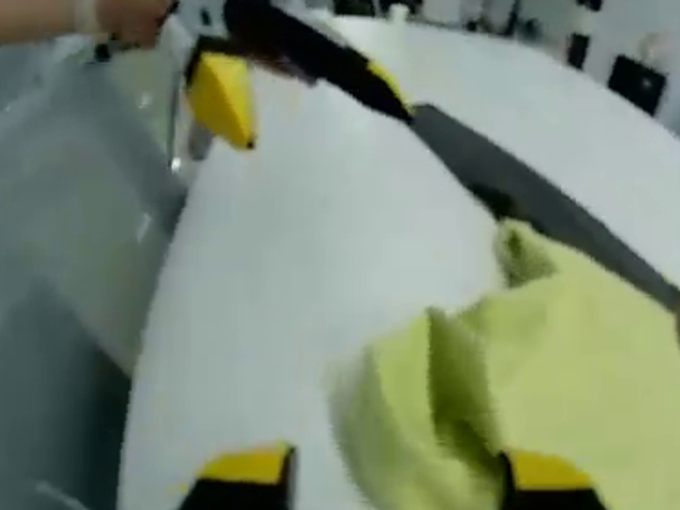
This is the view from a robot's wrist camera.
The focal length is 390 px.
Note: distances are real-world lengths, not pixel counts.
spatial distance point (569, 83) to point (187, 291): 124.2 centimeters.
sensor-to-point (446, 35) distance: 127.1 centimeters.
point (390, 258) depth beyond point (591, 434): 11.7 centimeters.
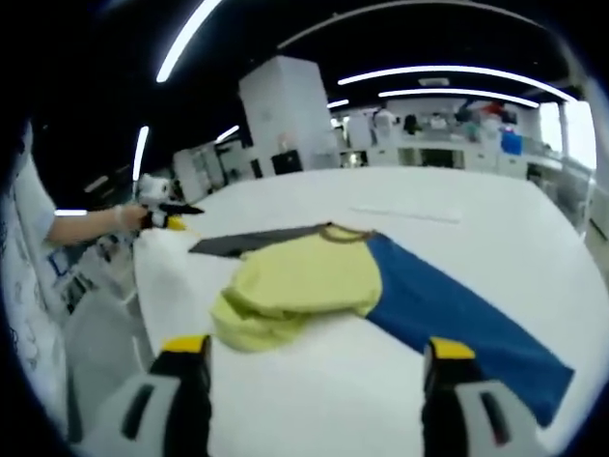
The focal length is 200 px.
spatial distance point (177, 238) to point (337, 398): 92.4 centimeters.
sensor-to-point (265, 383) distance: 17.9 centimeters.
